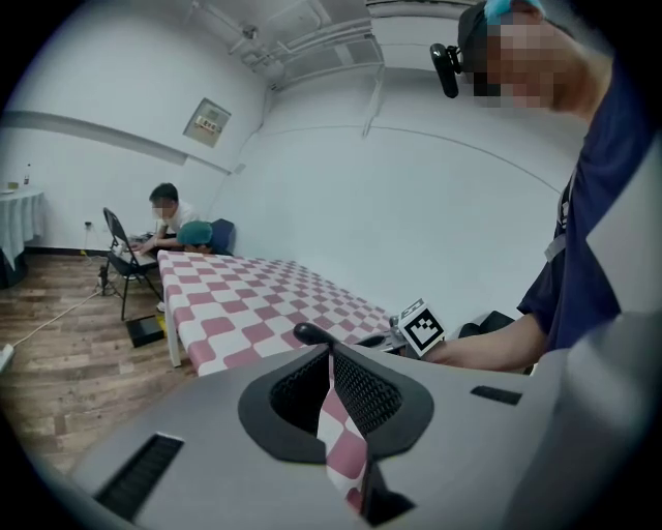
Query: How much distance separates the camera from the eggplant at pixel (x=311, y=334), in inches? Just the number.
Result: 11
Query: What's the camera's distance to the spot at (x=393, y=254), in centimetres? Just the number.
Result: 100
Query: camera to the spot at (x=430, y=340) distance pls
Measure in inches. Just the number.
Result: 8
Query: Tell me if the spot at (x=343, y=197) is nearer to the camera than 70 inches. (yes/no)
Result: yes
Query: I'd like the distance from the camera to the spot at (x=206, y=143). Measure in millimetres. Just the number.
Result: 1395
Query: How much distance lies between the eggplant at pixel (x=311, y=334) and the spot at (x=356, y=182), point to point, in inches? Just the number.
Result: 46
